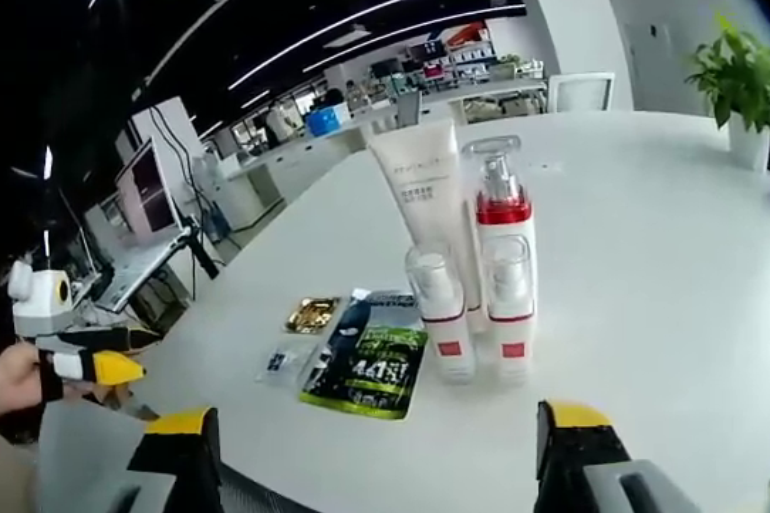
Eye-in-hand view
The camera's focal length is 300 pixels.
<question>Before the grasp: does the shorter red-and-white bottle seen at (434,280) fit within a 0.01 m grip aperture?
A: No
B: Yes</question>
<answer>A</answer>
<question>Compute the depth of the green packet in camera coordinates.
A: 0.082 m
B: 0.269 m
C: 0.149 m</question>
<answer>B</answer>
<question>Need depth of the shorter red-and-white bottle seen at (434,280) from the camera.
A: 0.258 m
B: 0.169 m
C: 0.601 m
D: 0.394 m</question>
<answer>B</answer>
